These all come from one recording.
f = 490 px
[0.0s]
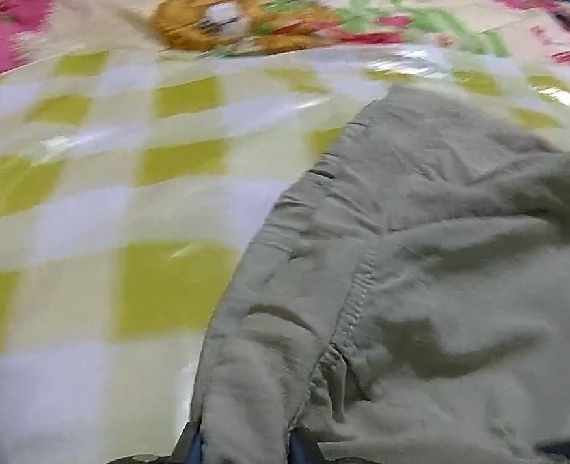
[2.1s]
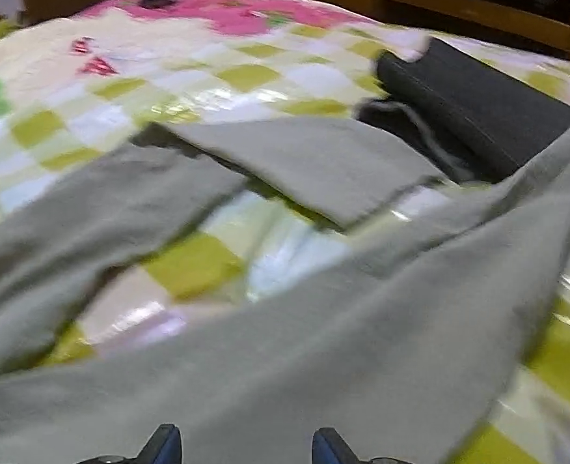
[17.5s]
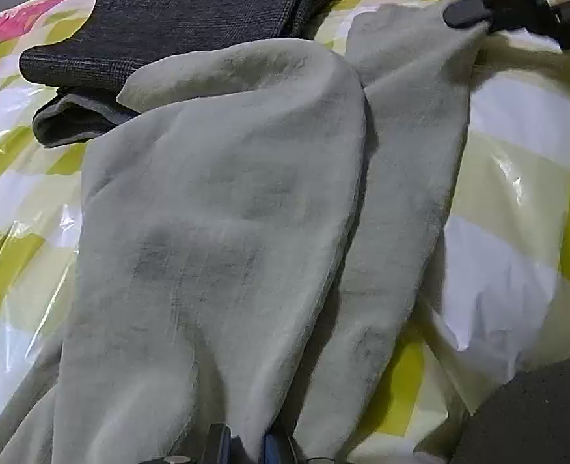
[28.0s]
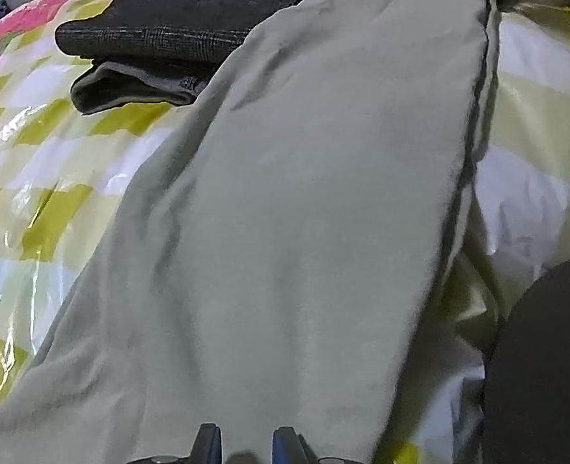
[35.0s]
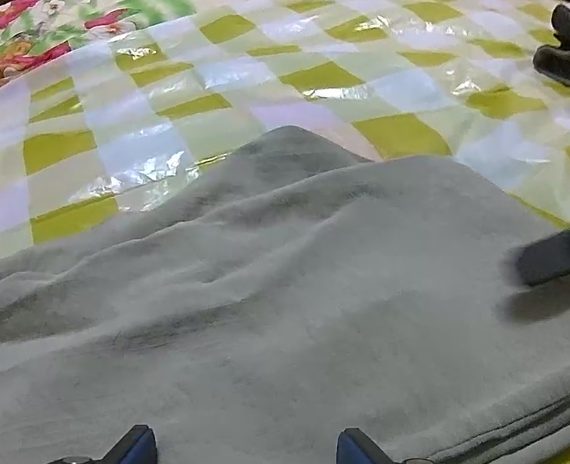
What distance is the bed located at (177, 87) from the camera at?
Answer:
16.5 inches.
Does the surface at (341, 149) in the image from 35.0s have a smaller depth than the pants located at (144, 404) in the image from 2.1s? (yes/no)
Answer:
No.
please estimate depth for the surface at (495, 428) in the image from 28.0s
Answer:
5.9 inches.
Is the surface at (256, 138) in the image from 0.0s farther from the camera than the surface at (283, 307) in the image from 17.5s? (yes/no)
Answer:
Yes.
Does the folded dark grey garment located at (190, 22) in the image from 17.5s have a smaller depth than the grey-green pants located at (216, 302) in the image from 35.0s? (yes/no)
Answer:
No.
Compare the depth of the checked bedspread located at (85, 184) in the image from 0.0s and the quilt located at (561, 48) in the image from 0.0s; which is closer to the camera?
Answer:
The checked bedspread.
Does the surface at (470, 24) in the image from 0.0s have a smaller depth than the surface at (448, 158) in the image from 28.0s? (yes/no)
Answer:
No.
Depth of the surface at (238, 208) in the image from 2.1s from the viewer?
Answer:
14.0 inches.
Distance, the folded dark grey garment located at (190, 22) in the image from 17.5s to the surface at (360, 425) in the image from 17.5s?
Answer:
13.4 inches.
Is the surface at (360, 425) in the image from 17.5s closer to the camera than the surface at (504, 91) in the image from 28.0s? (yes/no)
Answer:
Yes.
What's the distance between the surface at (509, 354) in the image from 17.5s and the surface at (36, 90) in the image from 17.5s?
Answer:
17.8 inches.
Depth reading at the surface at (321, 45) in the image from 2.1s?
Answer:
26.8 inches.
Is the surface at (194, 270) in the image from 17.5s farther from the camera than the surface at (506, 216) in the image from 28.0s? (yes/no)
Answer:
No.
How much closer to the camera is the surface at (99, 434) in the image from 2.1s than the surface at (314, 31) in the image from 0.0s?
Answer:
15.9 inches.
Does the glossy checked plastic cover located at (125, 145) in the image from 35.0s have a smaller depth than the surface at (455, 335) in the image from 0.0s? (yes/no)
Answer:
No.
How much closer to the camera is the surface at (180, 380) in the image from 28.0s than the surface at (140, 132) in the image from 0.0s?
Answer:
6.2 inches.
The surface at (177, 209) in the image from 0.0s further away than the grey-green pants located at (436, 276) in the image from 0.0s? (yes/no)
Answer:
Yes.
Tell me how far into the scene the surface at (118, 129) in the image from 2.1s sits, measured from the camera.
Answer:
19.1 inches.
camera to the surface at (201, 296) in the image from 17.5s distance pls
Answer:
6.7 inches.
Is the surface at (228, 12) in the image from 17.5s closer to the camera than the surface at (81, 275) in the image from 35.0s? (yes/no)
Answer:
No.
